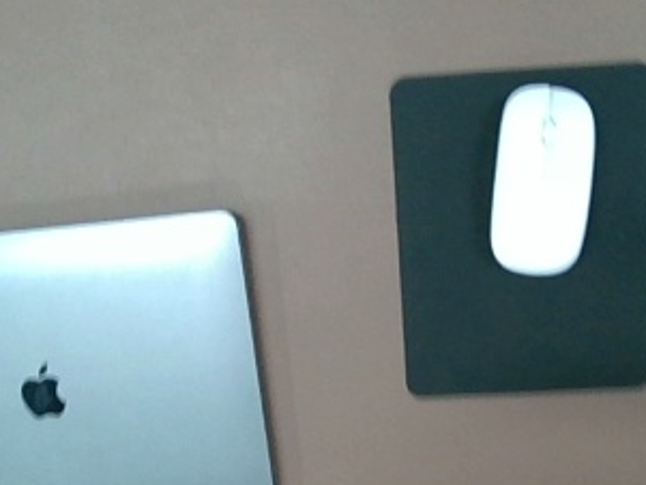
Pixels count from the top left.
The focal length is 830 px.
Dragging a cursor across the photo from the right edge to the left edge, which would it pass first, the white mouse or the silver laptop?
The white mouse

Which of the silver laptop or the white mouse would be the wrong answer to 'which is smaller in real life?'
The silver laptop

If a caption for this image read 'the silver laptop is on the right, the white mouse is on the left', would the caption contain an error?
Yes

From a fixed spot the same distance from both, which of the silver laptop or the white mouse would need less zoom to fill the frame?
The silver laptop

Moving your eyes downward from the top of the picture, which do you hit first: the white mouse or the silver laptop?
The white mouse

